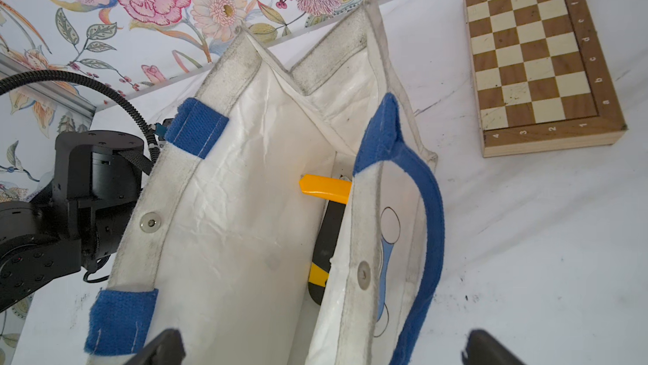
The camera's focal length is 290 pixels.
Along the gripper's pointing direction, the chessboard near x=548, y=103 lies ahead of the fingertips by 0.260 metres.
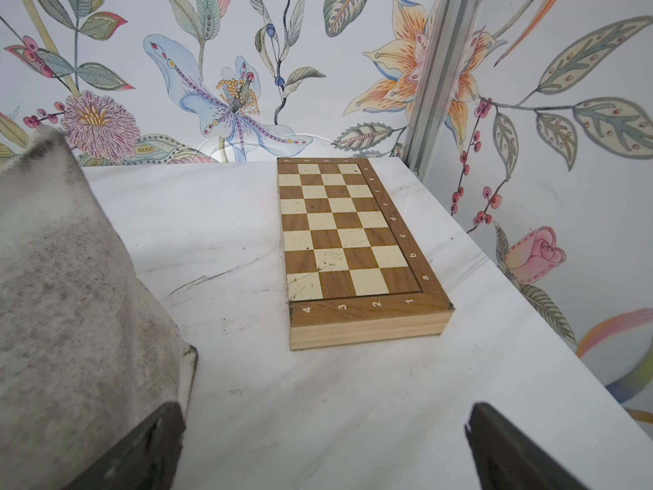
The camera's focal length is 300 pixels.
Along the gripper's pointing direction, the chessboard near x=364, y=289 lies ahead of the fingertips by 0.129 metres.
